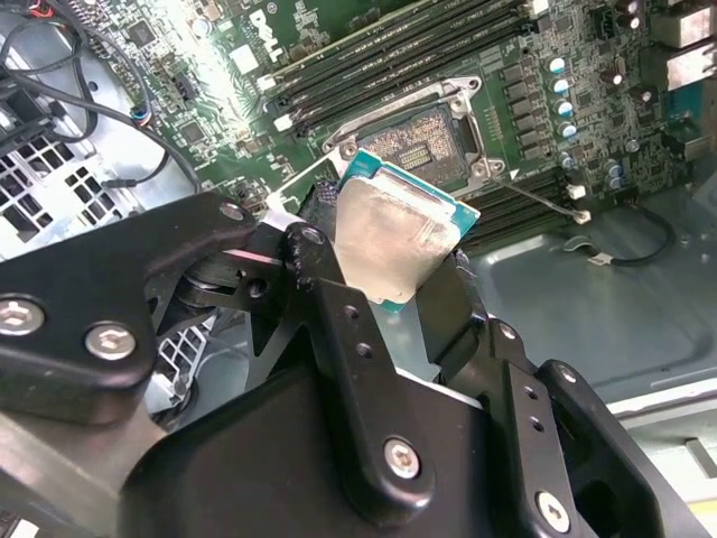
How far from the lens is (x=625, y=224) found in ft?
0.949

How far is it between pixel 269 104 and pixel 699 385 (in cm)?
25.2

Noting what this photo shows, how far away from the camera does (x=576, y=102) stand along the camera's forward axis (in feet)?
0.865

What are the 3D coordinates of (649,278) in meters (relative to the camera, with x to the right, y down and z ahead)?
(0.168, 0.007, 0.253)

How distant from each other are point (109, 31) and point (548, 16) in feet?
0.776

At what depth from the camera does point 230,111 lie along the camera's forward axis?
271mm

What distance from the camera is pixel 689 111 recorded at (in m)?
0.259

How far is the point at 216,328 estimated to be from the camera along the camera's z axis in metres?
0.371

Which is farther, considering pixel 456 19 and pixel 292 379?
pixel 456 19

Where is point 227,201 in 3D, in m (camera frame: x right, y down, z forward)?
(-0.031, -0.016, 0.108)

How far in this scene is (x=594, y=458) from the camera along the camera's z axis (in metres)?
0.094

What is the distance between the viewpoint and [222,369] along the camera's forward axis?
36.2cm

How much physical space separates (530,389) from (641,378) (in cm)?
15.5

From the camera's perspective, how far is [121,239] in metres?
0.078

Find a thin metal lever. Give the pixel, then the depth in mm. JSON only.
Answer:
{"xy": [543, 202], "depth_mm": 298}

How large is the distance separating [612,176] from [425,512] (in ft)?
0.928

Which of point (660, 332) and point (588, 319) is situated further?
point (588, 319)

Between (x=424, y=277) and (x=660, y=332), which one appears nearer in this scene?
(x=424, y=277)
